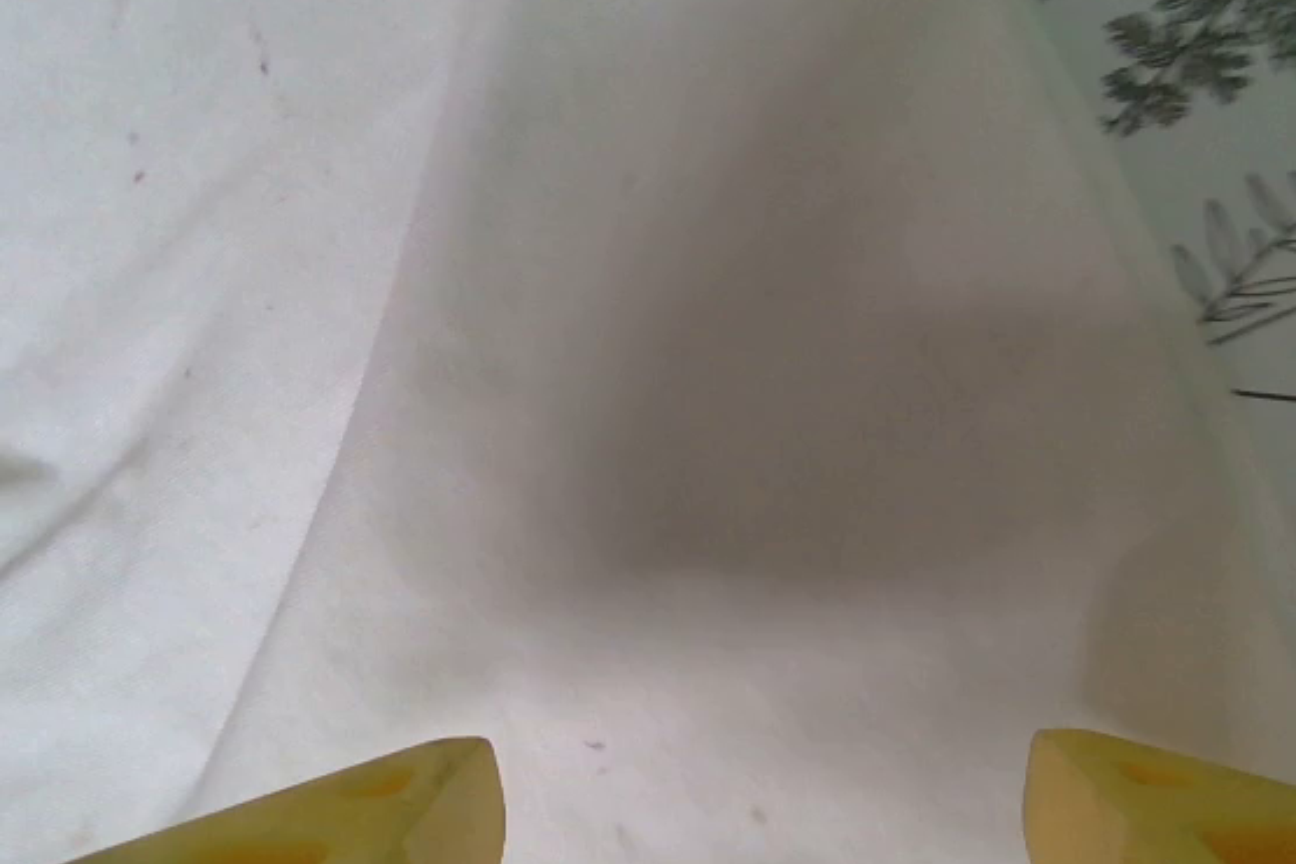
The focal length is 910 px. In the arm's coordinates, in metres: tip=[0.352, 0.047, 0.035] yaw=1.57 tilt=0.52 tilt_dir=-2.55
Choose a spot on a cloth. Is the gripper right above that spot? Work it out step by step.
Cloth: at (700, 338)
Where the gripper would land: (818, 708)
Error right in the picture ≈ -0.014 m
Error up in the picture ≈ 0.047 m
Picture right, in the arm's axes = (cos(yaw), sin(yaw)) = (cos(1.57), sin(1.57)) = (0.001, 1.000)
Picture up, in the arm's axes = (-sin(yaw), cos(yaw)) = (-1.000, 0.001)
Move = error right · picture right + error up · picture up = -0.014 · (0.001, 1.000) + 0.047 · (-1.000, 0.001) = (-0.047, -0.014) m
Target = tip + move = (0.352, 0.047) + (-0.047, -0.014) = (0.305, 0.033) m
Distance to move = √((-0.047)² + (-0.014)²) = 0.049 m
Lined up (within 0.02 m)? 0.049 ≥ 0.02, so no
